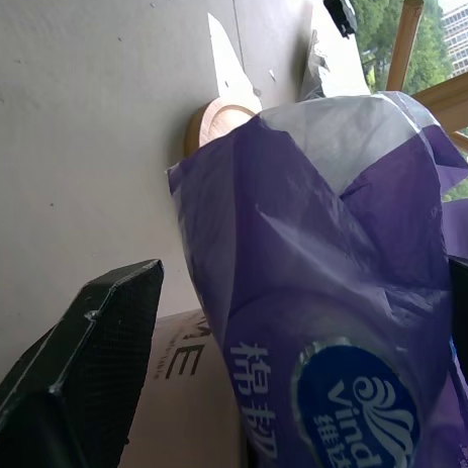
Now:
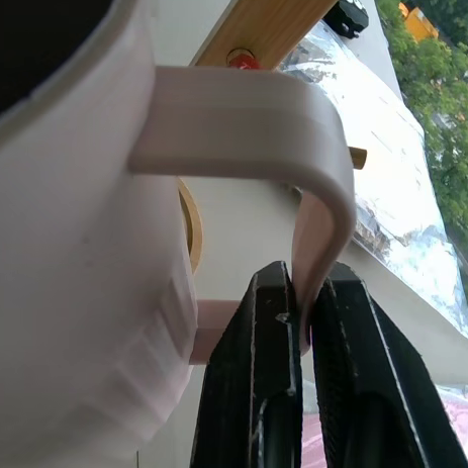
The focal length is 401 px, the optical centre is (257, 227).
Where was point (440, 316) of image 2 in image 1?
hidden
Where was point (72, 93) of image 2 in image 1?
out of view
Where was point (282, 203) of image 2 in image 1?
hidden
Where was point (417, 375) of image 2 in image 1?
on the gripper
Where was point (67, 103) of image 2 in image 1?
out of view
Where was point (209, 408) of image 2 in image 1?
on the gripper
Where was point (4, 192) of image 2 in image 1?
out of view
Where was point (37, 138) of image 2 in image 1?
out of view
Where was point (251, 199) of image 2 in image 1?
hidden
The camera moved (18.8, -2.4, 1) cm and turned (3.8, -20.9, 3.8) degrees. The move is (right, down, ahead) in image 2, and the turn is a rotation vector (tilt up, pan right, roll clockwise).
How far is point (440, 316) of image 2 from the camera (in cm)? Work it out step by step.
In image 1: hidden, so can't triangulate
Depth ≈ 39.5 cm
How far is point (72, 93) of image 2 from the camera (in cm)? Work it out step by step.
In image 1: out of view, so can't triangulate
Depth ≈ 4.7 cm
